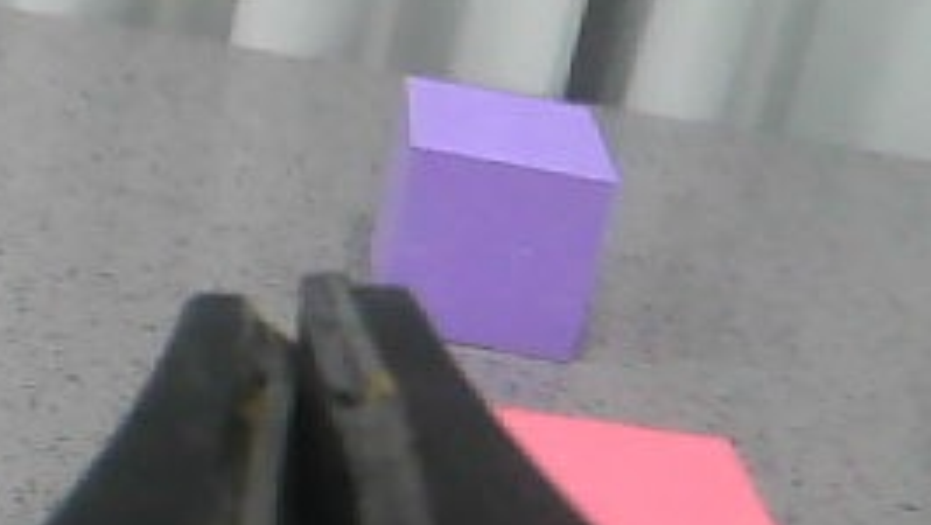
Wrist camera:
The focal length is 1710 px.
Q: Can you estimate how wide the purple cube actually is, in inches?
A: 2.5 inches.
